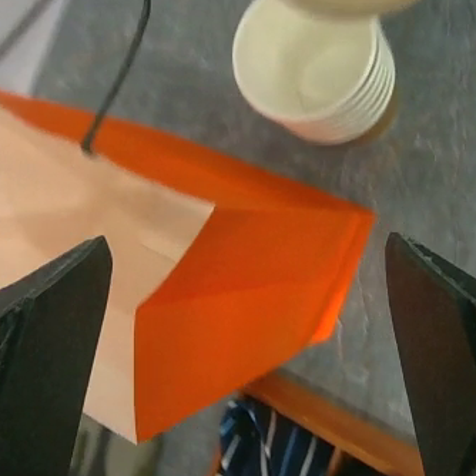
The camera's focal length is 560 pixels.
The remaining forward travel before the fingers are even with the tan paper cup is 9.0 inches.
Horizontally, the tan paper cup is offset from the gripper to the right.
